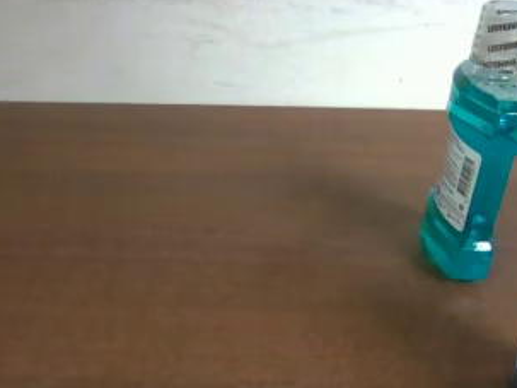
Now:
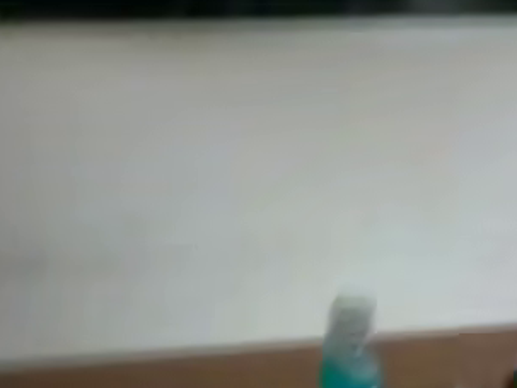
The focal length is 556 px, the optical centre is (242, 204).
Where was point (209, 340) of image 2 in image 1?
[302, 96]
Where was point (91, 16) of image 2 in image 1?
out of view
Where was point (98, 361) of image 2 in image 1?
[180, 107]
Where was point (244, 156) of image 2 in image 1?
out of view
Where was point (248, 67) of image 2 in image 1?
out of view
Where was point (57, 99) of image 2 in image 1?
out of view
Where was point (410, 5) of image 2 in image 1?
out of view
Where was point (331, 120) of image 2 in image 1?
out of view
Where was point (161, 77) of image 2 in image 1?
out of view
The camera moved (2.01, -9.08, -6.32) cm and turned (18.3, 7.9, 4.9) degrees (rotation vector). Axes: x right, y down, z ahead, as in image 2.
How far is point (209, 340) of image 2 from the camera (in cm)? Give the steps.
Match in image 1: (302, 96)
Lens distortion: small
Without the rotation = (302, 96) rotated by (-18.3, -7.9, -4.9) degrees = (223, 274)
Parallax in y = 274 − 340 = -66 px
Pixels from centre = 274 − 204 = 70 px
Depth = (focal length × move down − pixels from centre × move ahead) ÷ parallax = (556 × (-9.08) − 70 × (-6.32)) ÷ (-66) = (-5048.48 − (-442.4)) ÷ (-66) = -4606.08 ÷ (-66) = 69.8 cm
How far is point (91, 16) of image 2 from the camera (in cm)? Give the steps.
Match in image 1: out of view, so can't triangulate
Estimated depth ≈ 58.2 cm
